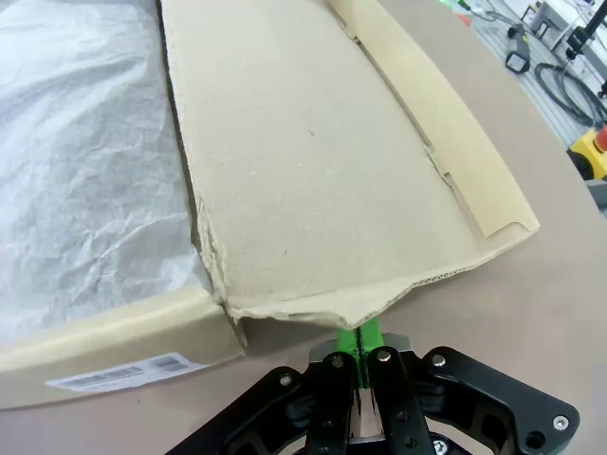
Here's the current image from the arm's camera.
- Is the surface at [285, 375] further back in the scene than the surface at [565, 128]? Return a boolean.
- False
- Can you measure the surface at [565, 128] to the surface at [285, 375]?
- 720 mm
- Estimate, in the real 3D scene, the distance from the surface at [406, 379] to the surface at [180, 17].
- 174 mm
